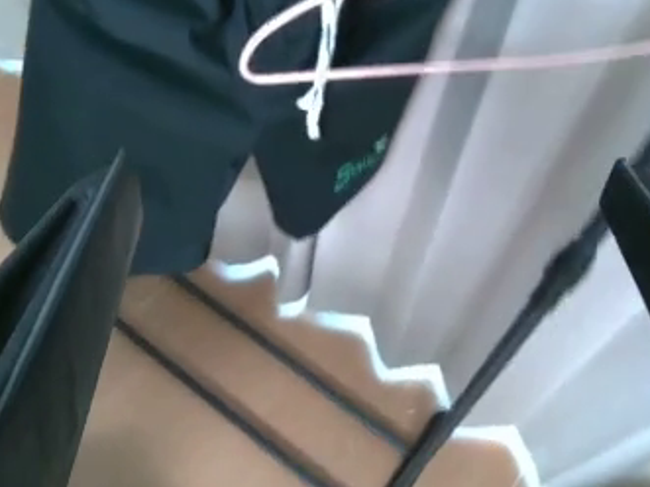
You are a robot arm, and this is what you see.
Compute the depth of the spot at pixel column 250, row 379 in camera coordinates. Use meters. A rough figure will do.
The depth is 1.32 meters.

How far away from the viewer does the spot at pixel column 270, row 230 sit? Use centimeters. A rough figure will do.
It's 135 centimeters away.

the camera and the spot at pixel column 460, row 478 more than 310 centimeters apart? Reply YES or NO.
NO.

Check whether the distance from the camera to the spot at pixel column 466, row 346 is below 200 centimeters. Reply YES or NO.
YES.

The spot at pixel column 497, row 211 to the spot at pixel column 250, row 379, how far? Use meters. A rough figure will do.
Approximately 0.67 meters.

